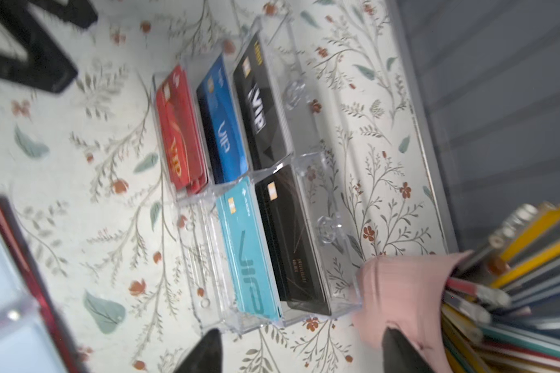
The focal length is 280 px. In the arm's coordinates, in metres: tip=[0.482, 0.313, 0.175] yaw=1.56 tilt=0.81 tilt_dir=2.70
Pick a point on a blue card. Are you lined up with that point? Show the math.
Blue card: pixel (246, 252)
Going straight down, the gripper lands at: (226, 296)
Gap right in the picture ≈ 0.004 m
Gap up in the picture ≈ 0.033 m
Picture right, in the arm's axes = (cos(yaw), sin(yaw)) = (cos(1.56), sin(1.56)) = (0.011, 1.000)
Picture up, in the arm's axes = (-sin(yaw), cos(yaw)) = (-1.000, 0.011)
Move = gap right * picture right + gap up * picture up = 0.004 * (0.011, 1.000) + 0.033 * (-1.000, 0.011) = (-0.033, 0.004) m
New position = tip + move = (0.482, 0.313) + (-0.033, 0.004) = (0.449, 0.317) m
Distance to move = sqrt((-0.033)^2 + 0.004^2) = 0.033 m
Lined up (within 0.02 m)? 0.033 >= 0.02, so no
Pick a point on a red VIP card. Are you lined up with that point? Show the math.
Red VIP card: pixel (181, 136)
Going straight down, the gripper lands at: (226, 296)
Gap right in the picture ≈ -0.047 m
Gap up in the picture ≈ 0.115 m
Picture right, in the arm's axes = (cos(yaw), sin(yaw)) = (cos(1.56), sin(1.56)) = (0.011, 1.000)
Picture up, in the arm's axes = (-sin(yaw), cos(yaw)) = (-1.000, 0.011)
Move = gap right * picture right + gap up * picture up = -0.047 * (0.011, 1.000) + 0.115 * (-1.000, 0.011) = (-0.116, -0.046) m
New position = tip + move = (0.482, 0.313) + (-0.116, -0.046) = (0.366, 0.267) m
Distance to move = sqrt((-0.116)^2 + (-0.046)^2) = 0.125 m
Lined up (within 0.02 m)? 0.125 >= 0.02, so no
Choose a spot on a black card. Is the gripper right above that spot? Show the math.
Black card: pixel (252, 79)
Going straight down, the gripper lands at: (226, 296)
Gap right in the picture ≈ -0.004 m
Gap up in the picture ≈ 0.147 m
Picture right, in the arm's axes = (cos(yaw), sin(yaw)) = (cos(1.56), sin(1.56)) = (0.011, 1.000)
Picture up, in the arm's axes = (-sin(yaw), cos(yaw)) = (-1.000, 0.011)
Move = gap right * picture right + gap up * picture up = -0.004 * (0.011, 1.000) + 0.147 * (-1.000, 0.011) = (-0.147, -0.002) m
New position = tip + move = (0.482, 0.313) + (-0.147, -0.002) = (0.335, 0.311) m
Distance to move = sqrt((-0.147)^2 + (-0.002)^2) = 0.147 m
Lined up (within 0.02 m)? 0.147 >= 0.02, so no
